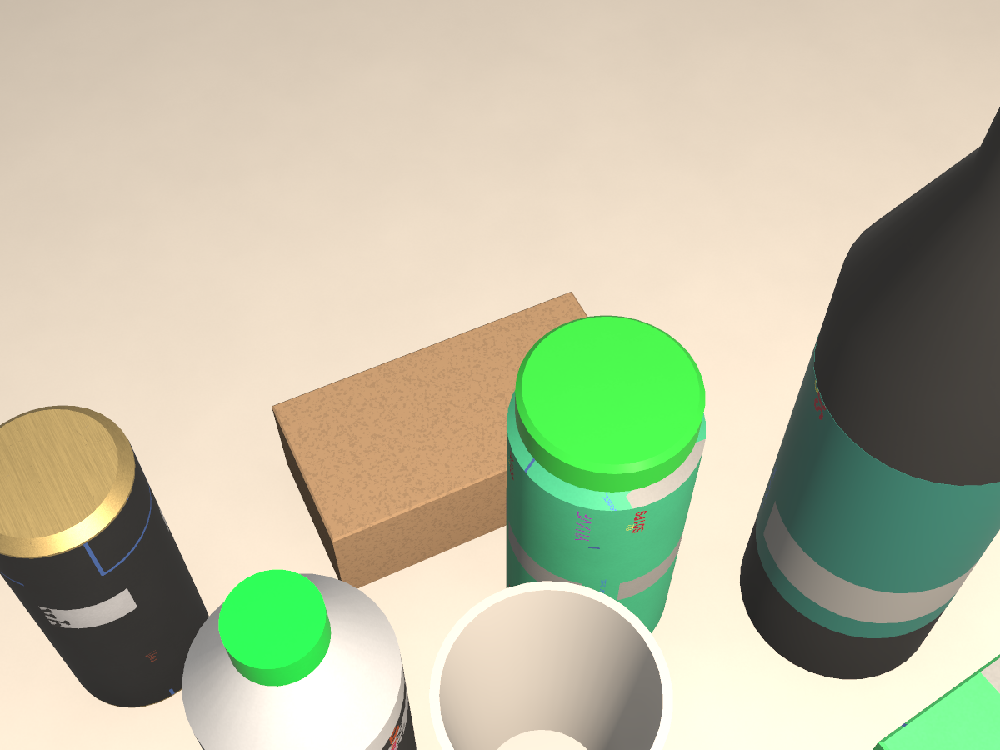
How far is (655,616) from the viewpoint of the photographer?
0.48m

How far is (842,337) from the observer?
14.28 inches

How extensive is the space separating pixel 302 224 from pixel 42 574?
27.1 centimetres

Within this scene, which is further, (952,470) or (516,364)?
(516,364)

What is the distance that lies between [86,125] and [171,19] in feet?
0.28

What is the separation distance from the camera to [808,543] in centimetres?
43.3

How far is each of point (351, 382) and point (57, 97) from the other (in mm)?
273

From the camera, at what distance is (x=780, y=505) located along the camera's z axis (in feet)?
1.46

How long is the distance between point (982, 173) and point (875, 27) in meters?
0.42

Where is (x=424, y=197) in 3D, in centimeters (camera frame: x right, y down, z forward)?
(-3.7, -8.6, 63.2)

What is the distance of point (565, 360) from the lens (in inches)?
15.74

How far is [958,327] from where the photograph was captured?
33.1 centimetres

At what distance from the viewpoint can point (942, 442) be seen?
0.35 metres

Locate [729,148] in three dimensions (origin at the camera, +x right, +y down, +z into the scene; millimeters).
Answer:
(115, -113, 650)

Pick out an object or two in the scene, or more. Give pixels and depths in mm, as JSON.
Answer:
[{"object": "box", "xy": [412, 446], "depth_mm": 499}, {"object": "jar", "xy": [603, 460], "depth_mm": 380}]

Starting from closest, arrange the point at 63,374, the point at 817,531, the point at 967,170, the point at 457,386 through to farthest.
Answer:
the point at 967,170
the point at 817,531
the point at 457,386
the point at 63,374

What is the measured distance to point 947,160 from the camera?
645 millimetres

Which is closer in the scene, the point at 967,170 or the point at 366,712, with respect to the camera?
the point at 967,170
